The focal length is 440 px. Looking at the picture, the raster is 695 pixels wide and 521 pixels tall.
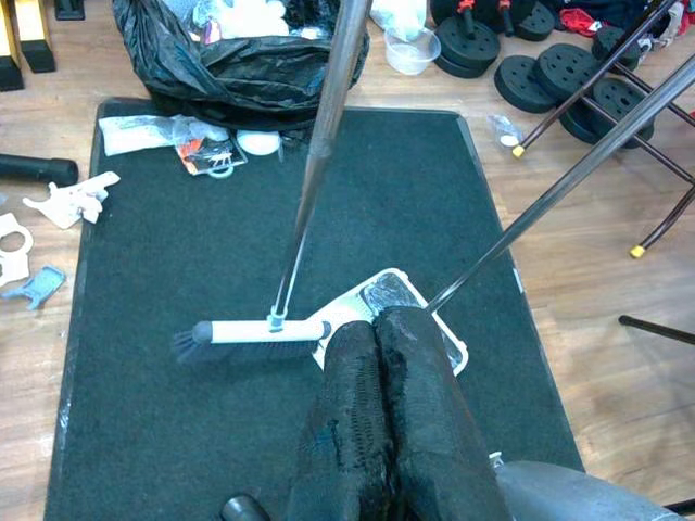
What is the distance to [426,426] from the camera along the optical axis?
6.6cm

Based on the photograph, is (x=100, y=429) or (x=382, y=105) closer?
(x=100, y=429)

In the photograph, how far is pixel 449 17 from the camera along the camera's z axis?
50.57 inches

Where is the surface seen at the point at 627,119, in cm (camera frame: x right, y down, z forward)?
(27.7, -14.0, 44.4)

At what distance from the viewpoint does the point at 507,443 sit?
84.5 cm

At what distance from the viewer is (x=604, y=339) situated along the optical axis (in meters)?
1.01

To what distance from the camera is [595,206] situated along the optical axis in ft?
3.89

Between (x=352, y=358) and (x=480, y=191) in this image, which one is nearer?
(x=352, y=358)

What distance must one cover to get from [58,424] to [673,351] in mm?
1272

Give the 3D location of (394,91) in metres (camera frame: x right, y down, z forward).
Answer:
(0.117, -0.451, 1.196)

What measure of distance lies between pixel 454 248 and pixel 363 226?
0.21m

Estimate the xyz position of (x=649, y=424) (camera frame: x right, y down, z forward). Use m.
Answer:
(0.639, 0.356, 0.946)

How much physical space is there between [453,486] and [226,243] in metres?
0.88

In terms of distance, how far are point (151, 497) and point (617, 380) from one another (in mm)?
949

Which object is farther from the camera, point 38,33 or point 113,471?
point 38,33

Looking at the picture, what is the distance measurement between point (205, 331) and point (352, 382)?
635 mm

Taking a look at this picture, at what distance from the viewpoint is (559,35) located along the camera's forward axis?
4.879 feet

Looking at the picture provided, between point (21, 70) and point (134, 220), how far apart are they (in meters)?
0.46

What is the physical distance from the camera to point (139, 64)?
2.626 feet

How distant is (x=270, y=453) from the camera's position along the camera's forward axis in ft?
2.45

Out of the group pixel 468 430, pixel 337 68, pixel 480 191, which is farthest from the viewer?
pixel 480 191

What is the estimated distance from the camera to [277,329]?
2.274 feet

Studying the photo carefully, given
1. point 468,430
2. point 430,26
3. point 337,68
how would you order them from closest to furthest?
point 468,430
point 337,68
point 430,26
